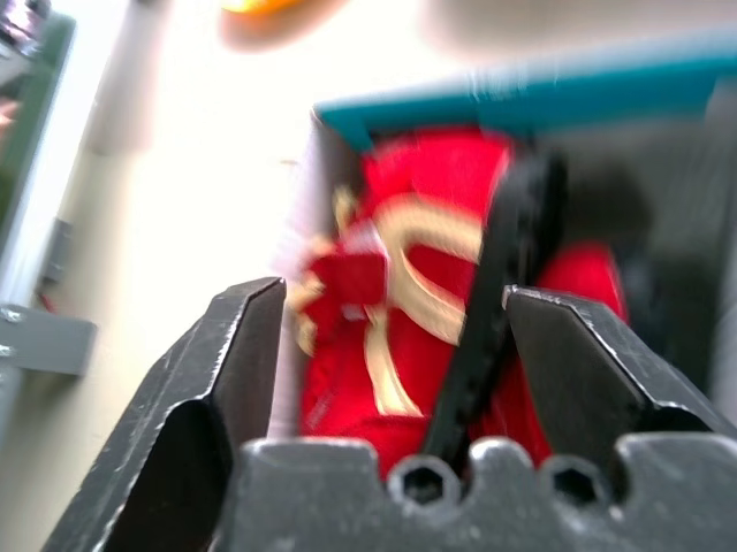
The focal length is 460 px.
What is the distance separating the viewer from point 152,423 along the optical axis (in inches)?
2.26

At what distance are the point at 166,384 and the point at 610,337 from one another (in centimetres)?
6.7

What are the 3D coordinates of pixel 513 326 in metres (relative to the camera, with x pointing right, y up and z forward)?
(0.034, -0.012, 0.104)

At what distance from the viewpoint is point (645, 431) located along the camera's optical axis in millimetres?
61

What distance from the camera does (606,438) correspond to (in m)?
0.068

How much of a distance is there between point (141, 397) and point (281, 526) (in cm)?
2.8

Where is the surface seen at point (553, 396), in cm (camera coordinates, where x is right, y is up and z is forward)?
(3.6, -2.3, 8.4)

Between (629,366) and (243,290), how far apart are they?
64mm

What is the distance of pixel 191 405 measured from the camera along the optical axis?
6.0 centimetres

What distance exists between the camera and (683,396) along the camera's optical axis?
2.42 inches

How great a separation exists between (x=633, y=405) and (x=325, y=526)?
4.5 centimetres

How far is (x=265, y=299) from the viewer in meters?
0.085

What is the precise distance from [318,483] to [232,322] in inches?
1.20

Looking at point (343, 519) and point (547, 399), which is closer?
point (343, 519)

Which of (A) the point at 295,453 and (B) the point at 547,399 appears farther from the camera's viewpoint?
(B) the point at 547,399

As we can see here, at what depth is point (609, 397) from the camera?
0.067 m

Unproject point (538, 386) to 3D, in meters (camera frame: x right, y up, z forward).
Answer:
(0.035, -0.023, 0.091)

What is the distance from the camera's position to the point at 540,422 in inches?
3.55

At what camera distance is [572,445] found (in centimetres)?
7.8

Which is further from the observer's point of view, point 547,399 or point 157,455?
point 547,399
